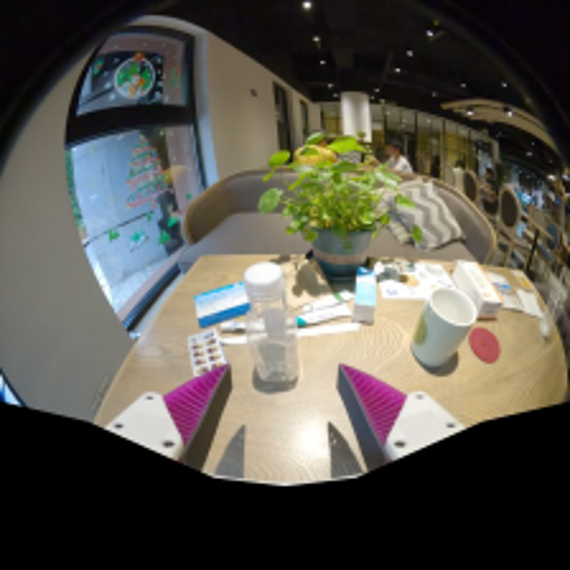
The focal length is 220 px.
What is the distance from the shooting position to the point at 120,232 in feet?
2.765

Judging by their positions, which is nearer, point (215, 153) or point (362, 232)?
point (362, 232)

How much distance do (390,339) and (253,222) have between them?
3.649 ft

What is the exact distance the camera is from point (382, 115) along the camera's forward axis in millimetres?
4087

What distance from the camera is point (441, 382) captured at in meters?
0.241

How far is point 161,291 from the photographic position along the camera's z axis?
1.157 m

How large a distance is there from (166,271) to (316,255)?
1085 mm

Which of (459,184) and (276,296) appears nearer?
(276,296)

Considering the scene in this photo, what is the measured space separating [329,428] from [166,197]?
1.423m

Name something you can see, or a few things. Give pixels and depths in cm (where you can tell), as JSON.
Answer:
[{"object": "red disc", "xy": [484, 344]}, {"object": "white cup", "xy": [446, 324], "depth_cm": 22.1}, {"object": "clear plastic bottle", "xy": [268, 324]}, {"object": "wooden table", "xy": [484, 377]}, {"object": "blue box", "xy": [222, 304], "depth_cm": 38.9}, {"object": "small bottle", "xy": [365, 291], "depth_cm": 36.8}]

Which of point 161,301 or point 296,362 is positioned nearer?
point 296,362

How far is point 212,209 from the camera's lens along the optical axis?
4.070ft

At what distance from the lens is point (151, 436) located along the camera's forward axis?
0.061m

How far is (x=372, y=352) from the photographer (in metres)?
0.311

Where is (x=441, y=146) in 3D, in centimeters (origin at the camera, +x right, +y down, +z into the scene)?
(426.1, -376.6, 393.7)

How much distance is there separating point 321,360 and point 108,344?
80.8 cm

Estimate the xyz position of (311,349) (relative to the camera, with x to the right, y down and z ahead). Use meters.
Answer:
(0.040, 0.100, 0.329)

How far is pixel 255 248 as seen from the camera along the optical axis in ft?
3.263
